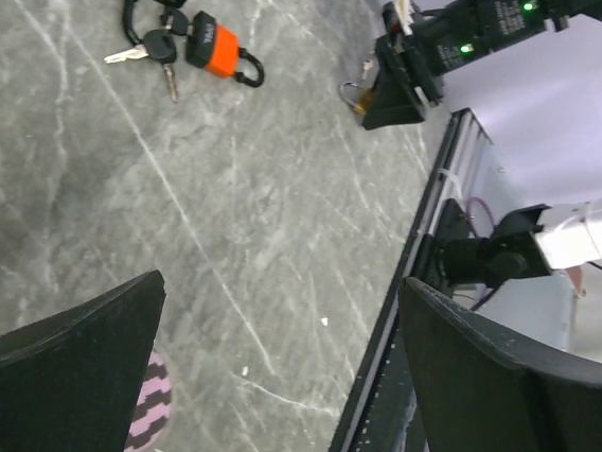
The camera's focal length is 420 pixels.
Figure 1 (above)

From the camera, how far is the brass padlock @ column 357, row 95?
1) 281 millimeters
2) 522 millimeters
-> 2
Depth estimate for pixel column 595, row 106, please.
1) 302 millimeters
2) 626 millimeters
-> 2
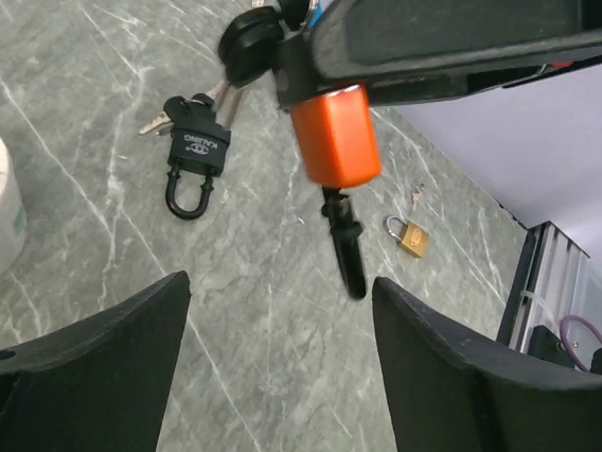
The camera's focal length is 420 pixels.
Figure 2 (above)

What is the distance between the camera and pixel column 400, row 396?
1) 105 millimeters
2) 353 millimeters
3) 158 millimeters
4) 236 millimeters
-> 1
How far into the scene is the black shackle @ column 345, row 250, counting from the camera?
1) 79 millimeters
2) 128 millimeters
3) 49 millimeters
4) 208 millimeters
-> 2
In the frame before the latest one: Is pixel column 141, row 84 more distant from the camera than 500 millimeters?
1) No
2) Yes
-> 1
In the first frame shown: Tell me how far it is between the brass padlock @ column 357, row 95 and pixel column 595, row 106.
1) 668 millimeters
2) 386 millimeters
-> 2
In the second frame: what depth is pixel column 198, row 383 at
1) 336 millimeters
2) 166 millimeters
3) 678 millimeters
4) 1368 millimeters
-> 1
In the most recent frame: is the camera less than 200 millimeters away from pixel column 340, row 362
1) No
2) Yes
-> 1
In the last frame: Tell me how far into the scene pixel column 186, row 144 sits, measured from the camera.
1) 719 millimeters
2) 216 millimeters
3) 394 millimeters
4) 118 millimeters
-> 3
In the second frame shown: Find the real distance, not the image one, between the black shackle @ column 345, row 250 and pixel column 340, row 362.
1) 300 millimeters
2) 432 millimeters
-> 1
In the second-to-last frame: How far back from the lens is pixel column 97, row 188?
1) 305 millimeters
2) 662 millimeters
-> 1
